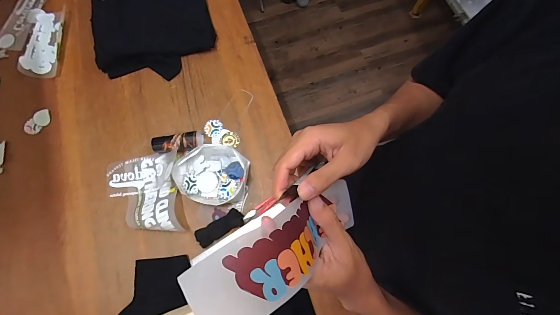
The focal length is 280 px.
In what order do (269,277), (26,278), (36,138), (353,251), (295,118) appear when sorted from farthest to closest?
(295,118)
(36,138)
(26,278)
(353,251)
(269,277)

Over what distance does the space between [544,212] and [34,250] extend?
1.121 metres

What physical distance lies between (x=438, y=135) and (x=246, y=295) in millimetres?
377

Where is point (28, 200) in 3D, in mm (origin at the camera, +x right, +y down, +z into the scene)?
(-725, 124, 805)

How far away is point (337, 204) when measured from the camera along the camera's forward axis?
0.954 feet

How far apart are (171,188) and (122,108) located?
31.2cm

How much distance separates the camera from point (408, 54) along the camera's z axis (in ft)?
5.951

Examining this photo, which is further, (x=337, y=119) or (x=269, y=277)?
(x=337, y=119)

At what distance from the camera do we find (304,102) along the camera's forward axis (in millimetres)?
1729

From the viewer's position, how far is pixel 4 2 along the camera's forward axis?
1014 millimetres

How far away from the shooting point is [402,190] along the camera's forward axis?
45.6 cm

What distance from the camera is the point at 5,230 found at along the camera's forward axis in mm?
785

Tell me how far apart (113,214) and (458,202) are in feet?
2.691

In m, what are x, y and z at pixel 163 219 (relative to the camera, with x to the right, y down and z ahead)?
(-0.299, 0.157, 0.714)

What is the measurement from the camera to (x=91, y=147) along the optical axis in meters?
0.836

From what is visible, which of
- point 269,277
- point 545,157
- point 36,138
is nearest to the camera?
point 269,277

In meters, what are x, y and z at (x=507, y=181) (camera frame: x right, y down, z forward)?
(0.334, 0.036, 0.407)

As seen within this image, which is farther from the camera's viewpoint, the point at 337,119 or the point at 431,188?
the point at 337,119

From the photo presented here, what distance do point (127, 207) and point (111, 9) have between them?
25.34 inches

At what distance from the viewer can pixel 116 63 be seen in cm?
87.1

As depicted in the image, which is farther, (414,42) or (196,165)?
(414,42)

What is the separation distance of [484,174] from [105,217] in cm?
88.0

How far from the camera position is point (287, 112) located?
1698 millimetres
